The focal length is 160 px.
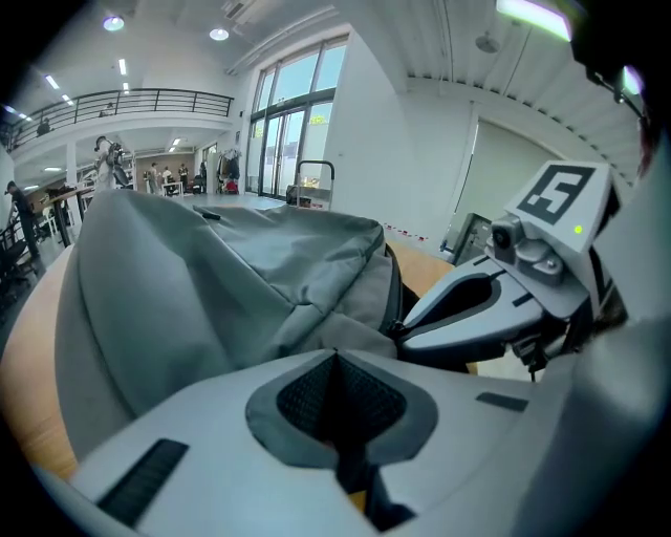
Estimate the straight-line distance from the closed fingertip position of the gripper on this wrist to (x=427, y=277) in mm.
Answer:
335

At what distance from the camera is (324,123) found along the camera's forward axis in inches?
102.02

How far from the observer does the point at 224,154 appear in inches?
146.18

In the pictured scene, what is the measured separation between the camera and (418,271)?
1.252 feet

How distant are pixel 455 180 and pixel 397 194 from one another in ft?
2.84

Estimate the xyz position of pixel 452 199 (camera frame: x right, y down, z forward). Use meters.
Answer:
(1.666, -0.983, 1.808)

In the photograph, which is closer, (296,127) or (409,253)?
(409,253)

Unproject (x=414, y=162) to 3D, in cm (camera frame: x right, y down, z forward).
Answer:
(118.5, -158.2, 190.6)

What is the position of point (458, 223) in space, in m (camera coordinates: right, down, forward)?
(1.852, -0.679, 1.939)

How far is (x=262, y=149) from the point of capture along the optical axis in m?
3.65

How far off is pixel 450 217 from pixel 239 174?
5739 mm

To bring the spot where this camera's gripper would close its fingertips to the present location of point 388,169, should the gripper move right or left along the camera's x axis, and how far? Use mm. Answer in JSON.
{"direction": "right", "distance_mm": 842}

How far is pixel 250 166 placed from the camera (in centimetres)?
418.4

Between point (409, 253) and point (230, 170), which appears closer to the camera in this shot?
point (409, 253)

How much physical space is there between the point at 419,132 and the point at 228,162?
5222 mm

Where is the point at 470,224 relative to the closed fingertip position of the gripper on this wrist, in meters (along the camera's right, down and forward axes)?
(1.508, -0.551, 1.291)

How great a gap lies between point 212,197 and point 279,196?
2.26 m

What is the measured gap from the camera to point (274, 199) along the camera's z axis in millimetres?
3950

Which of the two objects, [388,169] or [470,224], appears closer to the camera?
[470,224]

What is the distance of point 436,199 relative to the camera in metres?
1.93

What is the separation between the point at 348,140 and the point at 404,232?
1.87 metres

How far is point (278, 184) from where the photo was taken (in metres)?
3.81

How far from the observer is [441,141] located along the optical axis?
1588 millimetres

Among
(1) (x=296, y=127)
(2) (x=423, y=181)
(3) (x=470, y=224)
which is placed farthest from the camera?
(1) (x=296, y=127)

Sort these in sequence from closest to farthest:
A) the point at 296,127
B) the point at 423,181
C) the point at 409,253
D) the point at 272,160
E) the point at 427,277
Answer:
1. the point at 427,277
2. the point at 409,253
3. the point at 423,181
4. the point at 296,127
5. the point at 272,160

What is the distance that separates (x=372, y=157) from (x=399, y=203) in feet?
2.91
